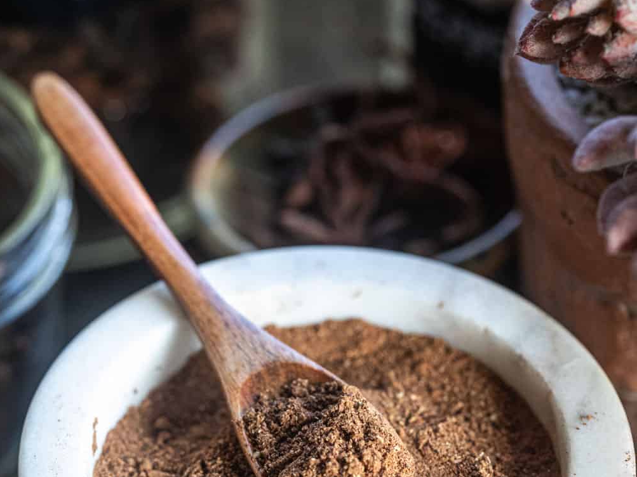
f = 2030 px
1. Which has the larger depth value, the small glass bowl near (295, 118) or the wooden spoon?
the small glass bowl
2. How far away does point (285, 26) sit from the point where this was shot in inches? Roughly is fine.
23in
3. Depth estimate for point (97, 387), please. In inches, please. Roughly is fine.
14in
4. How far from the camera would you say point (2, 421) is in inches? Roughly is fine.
19in
